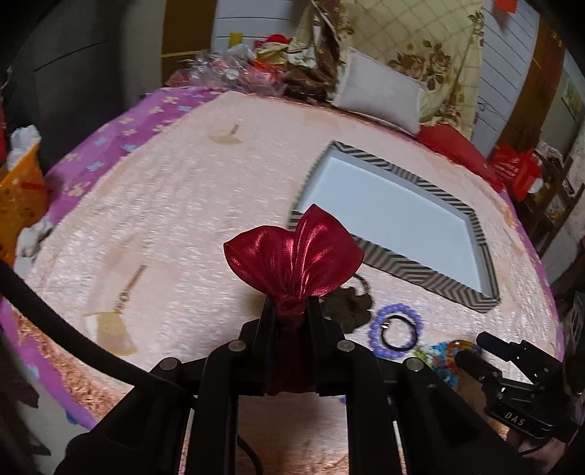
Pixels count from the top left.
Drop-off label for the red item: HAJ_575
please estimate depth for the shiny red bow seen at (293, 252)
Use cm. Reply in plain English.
The distance from the camera to the shiny red bow seen at (293, 252) is 11.5 centimeters.
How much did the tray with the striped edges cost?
I can't tell the tray's price from this photo.
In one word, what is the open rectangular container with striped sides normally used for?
Storage
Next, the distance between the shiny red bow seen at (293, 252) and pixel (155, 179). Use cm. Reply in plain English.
Between the shiny red bow seen at (293, 252) and pixel (155, 179), the distance is 29.0 centimeters.
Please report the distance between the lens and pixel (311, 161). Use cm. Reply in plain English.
In this image, the depth of pixel (311, 161) is roughly 38.3 centimeters.
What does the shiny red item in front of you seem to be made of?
It seems to be made of a satin-like fabric.
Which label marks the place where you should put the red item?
The red item should go to the place labelled HAJ_575.
